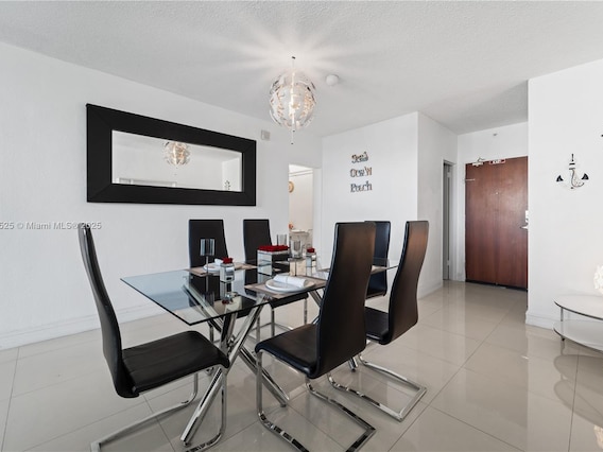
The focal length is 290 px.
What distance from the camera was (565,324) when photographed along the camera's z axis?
2613 millimetres

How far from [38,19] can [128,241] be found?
6.59 feet

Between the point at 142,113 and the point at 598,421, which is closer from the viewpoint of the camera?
the point at 598,421

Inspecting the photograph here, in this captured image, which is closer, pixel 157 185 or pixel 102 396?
pixel 102 396

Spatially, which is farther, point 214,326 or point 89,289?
point 89,289

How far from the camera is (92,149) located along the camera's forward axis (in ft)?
9.74

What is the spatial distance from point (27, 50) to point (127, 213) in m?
1.65

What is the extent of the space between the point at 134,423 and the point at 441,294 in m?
4.07

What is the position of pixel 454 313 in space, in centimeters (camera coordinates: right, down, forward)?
(185, 105, 348)

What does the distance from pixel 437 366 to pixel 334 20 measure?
275 cm

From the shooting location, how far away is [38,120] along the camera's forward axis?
2719 mm

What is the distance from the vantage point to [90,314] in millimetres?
3009

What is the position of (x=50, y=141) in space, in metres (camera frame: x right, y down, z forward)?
(-2.37, -0.80, 2.78)

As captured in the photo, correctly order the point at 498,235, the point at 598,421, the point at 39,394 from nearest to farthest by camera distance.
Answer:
the point at 598,421 → the point at 39,394 → the point at 498,235

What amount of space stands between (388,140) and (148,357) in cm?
411

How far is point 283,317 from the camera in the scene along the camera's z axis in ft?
10.9

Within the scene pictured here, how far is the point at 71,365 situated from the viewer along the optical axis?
2.27 metres

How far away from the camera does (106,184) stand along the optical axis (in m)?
3.06

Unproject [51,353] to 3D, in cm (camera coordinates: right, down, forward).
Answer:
(-209, 107, 246)

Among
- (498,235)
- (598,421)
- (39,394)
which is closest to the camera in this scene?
(598,421)

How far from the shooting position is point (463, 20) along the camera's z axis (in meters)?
2.18

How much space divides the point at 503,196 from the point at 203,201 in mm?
4638

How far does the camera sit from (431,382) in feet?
6.59
